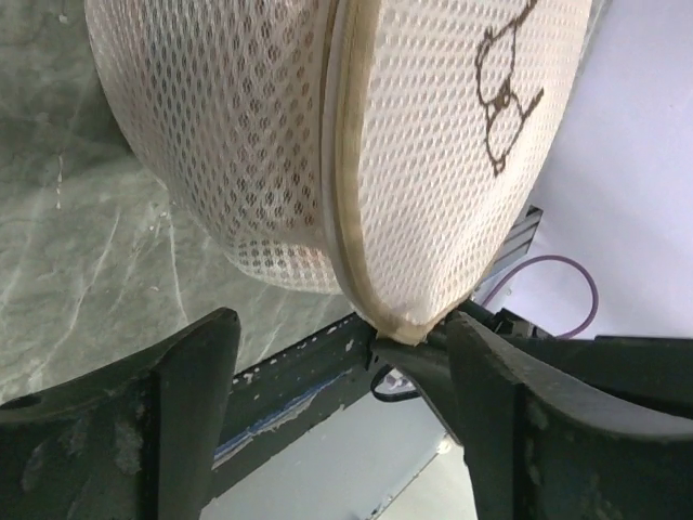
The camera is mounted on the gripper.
How far away does the surface at (298, 138) sit from the point where this was shot? A rough figure will do. Don't use digits.
Ten centimetres

Can you tell how far the surface at (556, 289) is from the camera? A rough figure will do. Don't use digits.
Sixty-nine centimetres

70 centimetres — is the surface at (648, 192) closer than that to the camera?
Yep

For this image, determine the depth of the surface at (415, 479). A rough figure will do. Don't use digits.
Ninety-two centimetres

What's the depth of the surface at (16, 209) in this frame? A rough figure will do. Don't use digits.
Seventeen centimetres

